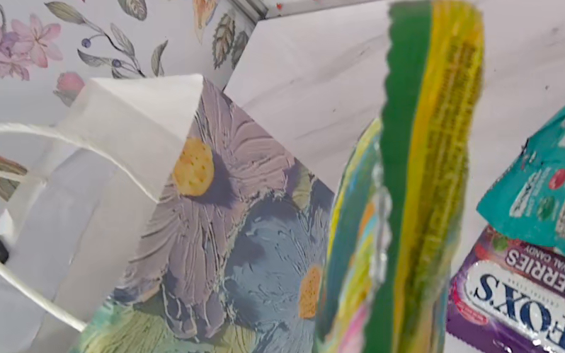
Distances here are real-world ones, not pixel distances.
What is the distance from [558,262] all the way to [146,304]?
0.897 ft

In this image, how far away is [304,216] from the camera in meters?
0.329

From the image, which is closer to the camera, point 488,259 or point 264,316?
point 264,316

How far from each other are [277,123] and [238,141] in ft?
1.281

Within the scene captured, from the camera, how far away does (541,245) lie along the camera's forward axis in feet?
1.039

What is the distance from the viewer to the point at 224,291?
0.278m

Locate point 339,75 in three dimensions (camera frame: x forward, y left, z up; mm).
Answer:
(617, -78, 126)

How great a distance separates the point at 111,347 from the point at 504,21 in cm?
46.1

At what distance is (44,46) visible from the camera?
67.3 centimetres

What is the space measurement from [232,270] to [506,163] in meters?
0.273

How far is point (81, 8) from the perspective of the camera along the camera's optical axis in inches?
27.41

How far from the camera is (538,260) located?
1.077ft

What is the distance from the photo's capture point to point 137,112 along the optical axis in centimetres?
32.6

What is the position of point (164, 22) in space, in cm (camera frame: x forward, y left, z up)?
(77.9, 18.1, 23.0)

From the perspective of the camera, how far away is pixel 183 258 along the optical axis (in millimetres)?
252

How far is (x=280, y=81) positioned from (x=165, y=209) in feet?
1.589

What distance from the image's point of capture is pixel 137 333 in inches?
9.65

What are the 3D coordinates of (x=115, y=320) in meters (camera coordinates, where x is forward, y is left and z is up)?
(0.235, 0.075, -0.062)

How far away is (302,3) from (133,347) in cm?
66.3
